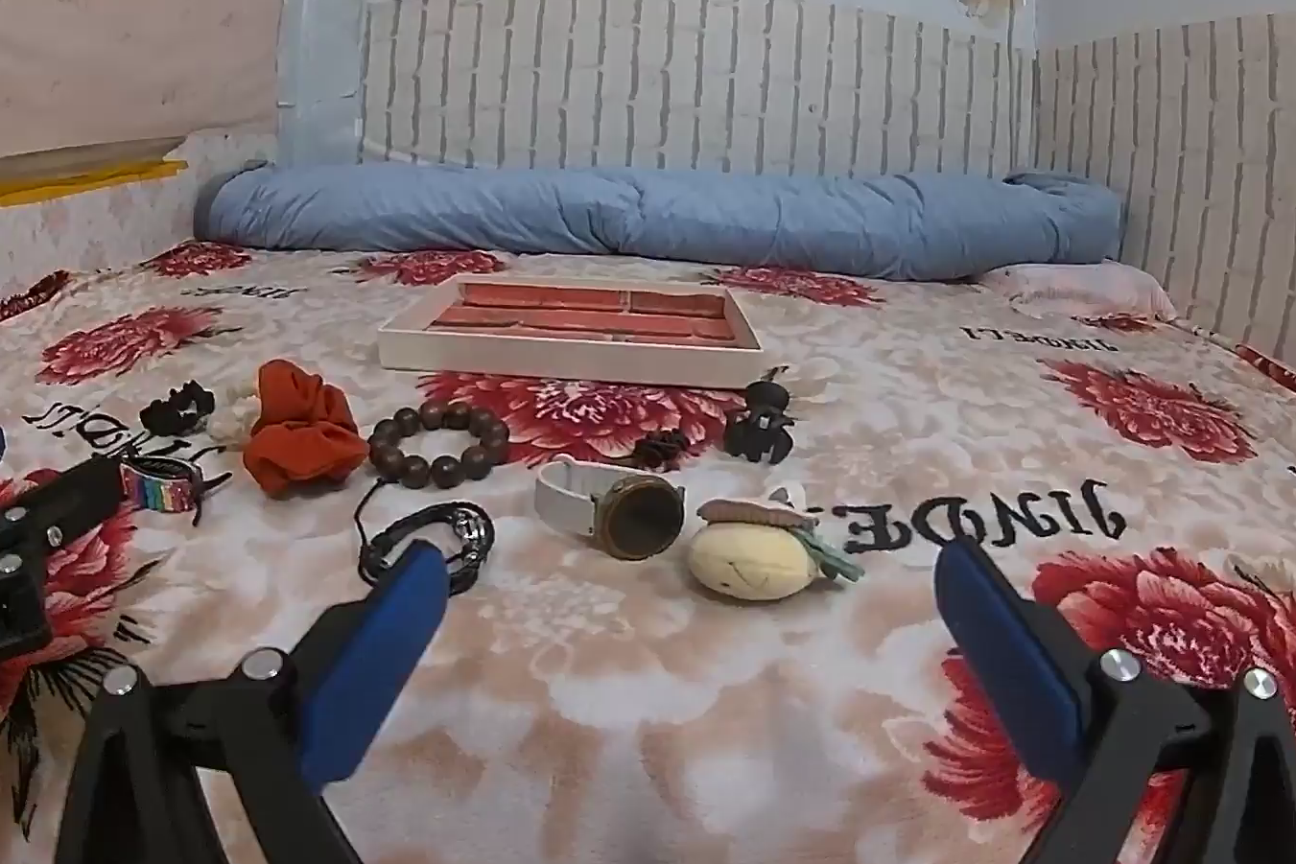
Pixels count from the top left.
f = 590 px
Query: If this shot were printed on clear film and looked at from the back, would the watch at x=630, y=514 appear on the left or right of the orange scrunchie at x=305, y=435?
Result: left
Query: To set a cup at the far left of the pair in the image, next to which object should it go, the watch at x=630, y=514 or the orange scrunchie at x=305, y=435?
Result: the orange scrunchie
